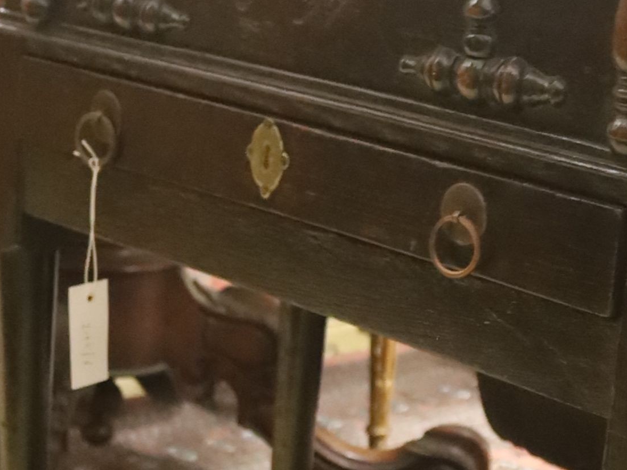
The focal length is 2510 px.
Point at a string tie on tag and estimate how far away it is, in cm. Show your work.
Pixel: (90, 235)
Edges: (83, 136), (92, 282)
Size in pixels = sqrt((92 - 83)**2 + (282 - 136)**2) = 146 px
Physical size ~ 7.9 cm
Depth = focal length * physical size / size in pixels = 2510 * 7.9 / 146 = 135.8 cm
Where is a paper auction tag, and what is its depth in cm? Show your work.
Pixel: (90, 301)
Edges: (88, 386), (90, 144)
Size in pixels = sqrt((90 - 88)**2 + (386 - 144)**2) = 242 px
Physical size ~ 13.7 cm
Depth = focal length * physical size / size in pixels = 2510 * 13.7 / 242 = 142.1 cm
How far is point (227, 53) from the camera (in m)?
1.281
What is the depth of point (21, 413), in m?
1.436
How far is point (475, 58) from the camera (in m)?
1.159
